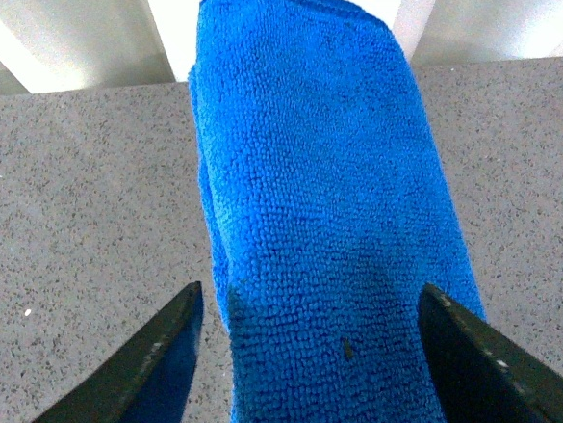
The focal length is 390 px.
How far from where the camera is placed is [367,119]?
0.487 ft

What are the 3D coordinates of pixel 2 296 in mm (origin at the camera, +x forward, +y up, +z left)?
(274, -62, 206)

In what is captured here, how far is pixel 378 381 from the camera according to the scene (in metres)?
0.10

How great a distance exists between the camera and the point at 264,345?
0.299ft

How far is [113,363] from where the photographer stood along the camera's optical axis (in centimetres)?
6.9

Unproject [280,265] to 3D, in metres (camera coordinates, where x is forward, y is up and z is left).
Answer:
(0.101, -0.014, 0.000)

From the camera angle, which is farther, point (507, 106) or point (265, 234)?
point (507, 106)

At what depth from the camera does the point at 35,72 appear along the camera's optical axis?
1.067ft

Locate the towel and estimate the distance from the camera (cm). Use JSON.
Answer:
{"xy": [320, 222], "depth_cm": 11.4}

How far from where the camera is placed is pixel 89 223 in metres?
0.30

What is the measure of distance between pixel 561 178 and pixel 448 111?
0.10 m

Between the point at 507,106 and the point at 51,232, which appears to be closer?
the point at 51,232

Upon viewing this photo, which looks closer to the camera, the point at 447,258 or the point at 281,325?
the point at 281,325

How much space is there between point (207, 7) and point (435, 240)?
12.4 cm

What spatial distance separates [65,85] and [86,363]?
0.24 m

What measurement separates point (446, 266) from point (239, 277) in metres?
0.07

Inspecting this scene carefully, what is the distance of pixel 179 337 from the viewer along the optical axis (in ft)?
0.26

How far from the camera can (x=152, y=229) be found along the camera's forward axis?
29.4cm
